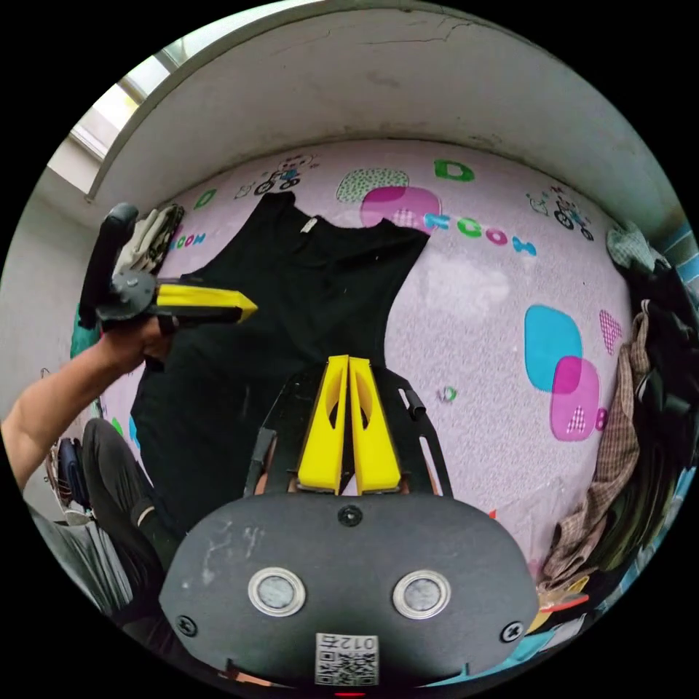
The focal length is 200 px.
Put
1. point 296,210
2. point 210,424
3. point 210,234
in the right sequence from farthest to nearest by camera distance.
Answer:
point 210,234 → point 296,210 → point 210,424

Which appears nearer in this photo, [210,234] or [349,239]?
[349,239]

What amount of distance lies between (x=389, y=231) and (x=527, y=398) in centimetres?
32.4

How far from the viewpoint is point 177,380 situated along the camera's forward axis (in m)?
0.324

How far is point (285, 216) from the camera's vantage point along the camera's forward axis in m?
0.342

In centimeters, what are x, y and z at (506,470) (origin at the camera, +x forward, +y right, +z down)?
(20.6, 21.5, 16.0)

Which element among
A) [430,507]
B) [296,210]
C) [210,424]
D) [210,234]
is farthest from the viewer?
[210,234]

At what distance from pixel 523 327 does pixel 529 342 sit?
2.4 cm

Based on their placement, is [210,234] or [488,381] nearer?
[488,381]

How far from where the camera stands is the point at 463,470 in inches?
8.64

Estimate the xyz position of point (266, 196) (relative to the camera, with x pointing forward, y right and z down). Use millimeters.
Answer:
(355, -190, -356)

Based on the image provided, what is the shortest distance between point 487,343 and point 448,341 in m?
0.057

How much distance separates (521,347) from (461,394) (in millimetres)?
116

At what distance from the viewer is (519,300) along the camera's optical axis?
239 mm

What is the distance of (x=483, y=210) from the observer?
0.895 ft

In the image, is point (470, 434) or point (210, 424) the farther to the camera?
point (210, 424)

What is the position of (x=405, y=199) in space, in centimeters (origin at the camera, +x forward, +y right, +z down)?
(30.3, 9.9, -28.2)

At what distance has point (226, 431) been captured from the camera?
0.286 m

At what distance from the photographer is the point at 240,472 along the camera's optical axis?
10.67 inches

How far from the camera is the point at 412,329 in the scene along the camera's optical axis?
10.39 inches

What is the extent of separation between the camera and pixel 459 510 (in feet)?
0.139

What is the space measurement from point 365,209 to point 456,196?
0.591 ft

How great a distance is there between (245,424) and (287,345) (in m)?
0.140
